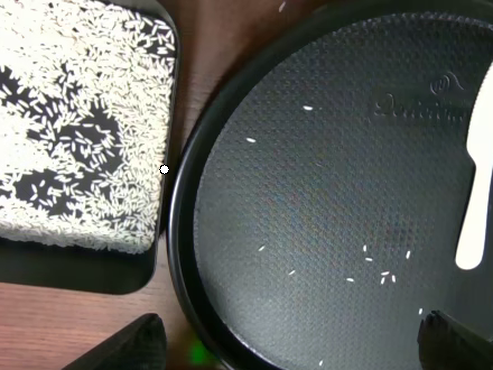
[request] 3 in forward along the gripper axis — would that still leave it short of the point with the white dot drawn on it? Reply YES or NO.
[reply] YES
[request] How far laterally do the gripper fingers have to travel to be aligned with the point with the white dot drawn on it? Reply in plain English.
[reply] 3.5 in to the left to line up with the point with the white dot drawn on it.
